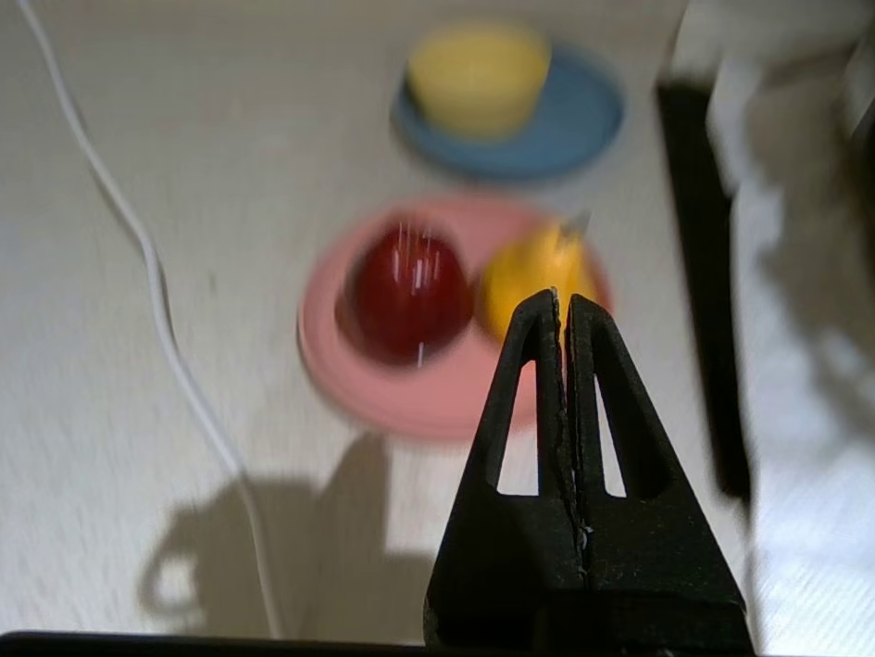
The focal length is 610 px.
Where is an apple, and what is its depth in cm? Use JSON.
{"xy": [409, 299], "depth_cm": 32.9}
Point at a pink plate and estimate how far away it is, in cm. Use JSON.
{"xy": [422, 401], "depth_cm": 37.4}
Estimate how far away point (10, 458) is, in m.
0.34
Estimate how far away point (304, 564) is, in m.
0.32
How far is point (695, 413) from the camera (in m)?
0.39
